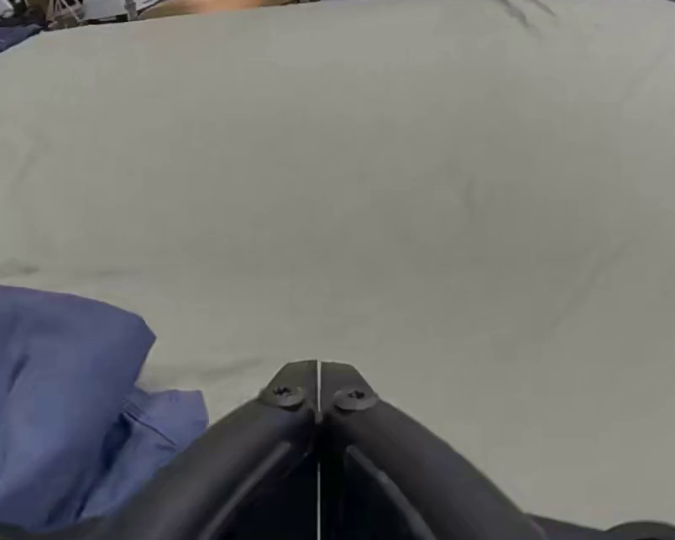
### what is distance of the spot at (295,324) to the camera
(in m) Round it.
0.29

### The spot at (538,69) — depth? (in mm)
538

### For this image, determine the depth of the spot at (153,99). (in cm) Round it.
57

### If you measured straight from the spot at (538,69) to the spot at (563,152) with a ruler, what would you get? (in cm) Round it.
21

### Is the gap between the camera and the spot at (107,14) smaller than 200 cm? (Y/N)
N

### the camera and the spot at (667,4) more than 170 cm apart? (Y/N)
N

